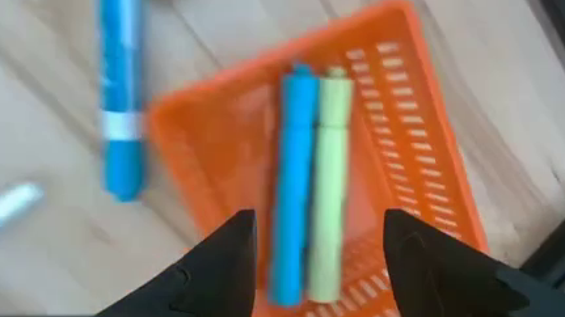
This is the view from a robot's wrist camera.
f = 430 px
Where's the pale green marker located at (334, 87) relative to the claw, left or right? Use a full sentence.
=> The side of the gripper that the pale green marker located at (334, 87) is on is the right.
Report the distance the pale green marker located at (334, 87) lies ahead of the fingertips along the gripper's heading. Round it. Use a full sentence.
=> The fingertips would draw even with the pale green marker located at (334, 87) after a forward move of 11 centimeters.
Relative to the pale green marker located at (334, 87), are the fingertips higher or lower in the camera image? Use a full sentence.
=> The fingertips are lower in the camera image.
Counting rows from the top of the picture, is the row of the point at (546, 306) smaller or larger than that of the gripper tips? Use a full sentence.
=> The row number is larger for the point at (546, 306).
